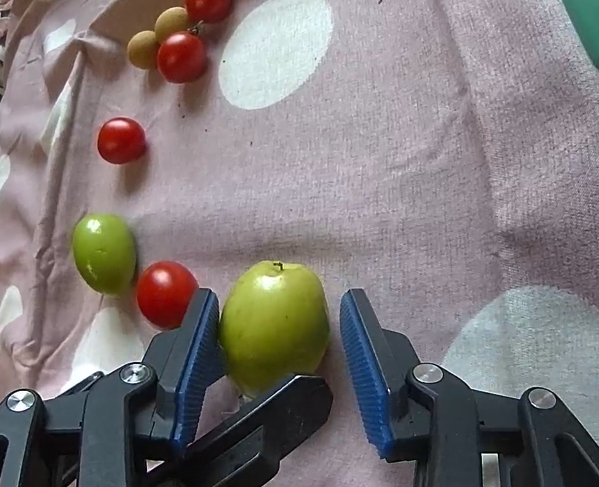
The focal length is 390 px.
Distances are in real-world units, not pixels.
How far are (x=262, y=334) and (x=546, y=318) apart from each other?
7.8cm

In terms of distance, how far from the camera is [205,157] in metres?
0.190

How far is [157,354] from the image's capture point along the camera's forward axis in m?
0.093

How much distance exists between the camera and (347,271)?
0.138 metres

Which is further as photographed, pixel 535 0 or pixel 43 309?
pixel 43 309

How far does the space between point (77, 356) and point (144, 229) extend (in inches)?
3.84

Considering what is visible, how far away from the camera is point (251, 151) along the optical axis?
0.572 ft

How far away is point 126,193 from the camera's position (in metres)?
0.221

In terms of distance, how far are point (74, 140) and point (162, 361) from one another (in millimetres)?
215

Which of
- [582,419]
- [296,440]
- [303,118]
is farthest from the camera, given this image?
[303,118]

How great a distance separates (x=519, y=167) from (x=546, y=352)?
0.165ft

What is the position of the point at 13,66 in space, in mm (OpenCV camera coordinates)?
(-418, -247, 420)

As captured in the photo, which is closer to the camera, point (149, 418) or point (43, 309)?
point (149, 418)

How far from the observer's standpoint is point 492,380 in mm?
101

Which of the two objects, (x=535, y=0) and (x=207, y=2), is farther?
(x=207, y=2)

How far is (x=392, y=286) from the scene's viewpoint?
128 millimetres

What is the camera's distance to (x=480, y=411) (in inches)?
3.05

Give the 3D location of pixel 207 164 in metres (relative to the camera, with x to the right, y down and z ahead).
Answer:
(-0.045, -0.039, 0.188)

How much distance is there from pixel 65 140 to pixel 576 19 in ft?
0.922

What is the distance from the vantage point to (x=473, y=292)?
0.111 m

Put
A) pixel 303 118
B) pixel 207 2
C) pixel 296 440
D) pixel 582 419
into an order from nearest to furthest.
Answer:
pixel 582 419, pixel 296 440, pixel 303 118, pixel 207 2

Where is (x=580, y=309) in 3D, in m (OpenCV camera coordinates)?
(0.068, 0.018, 0.077)

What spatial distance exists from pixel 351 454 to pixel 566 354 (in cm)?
7.5
